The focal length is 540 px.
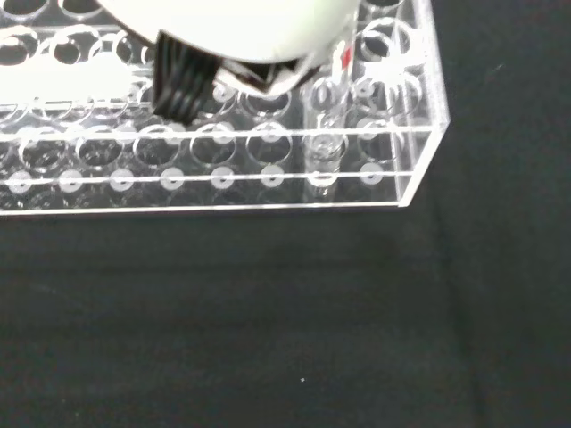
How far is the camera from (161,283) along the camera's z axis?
10.06 inches

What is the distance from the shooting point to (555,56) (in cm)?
30.8

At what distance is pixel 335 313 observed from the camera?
0.820 ft

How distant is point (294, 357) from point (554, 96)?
0.198m

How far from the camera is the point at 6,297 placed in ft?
0.830

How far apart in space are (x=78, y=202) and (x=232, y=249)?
0.261 ft

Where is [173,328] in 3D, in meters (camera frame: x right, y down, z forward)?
(-0.052, 0.052, 0.247)

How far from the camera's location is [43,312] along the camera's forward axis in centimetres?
25.0

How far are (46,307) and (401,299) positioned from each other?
16.3 cm

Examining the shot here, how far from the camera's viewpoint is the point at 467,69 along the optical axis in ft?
0.998

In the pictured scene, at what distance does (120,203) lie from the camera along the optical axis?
270 mm

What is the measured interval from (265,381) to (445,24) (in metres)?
0.223

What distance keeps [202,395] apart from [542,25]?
274 millimetres

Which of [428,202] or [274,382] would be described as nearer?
[274,382]

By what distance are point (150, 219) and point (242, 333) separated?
73 millimetres

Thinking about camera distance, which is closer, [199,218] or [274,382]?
[274,382]

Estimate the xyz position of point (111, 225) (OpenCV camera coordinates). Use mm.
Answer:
(-86, 5, 267)

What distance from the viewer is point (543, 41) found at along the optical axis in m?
0.312

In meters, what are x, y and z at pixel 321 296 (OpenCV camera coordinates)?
(0.016, 0.038, 0.253)

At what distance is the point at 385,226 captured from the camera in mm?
267
